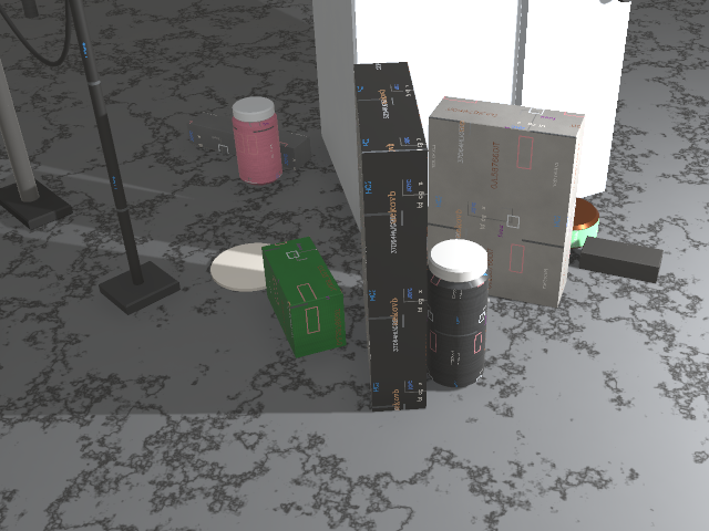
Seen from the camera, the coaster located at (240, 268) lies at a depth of 109.6 cm.
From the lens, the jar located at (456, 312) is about 84.2 cm away.
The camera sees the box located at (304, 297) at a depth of 92.5 cm.
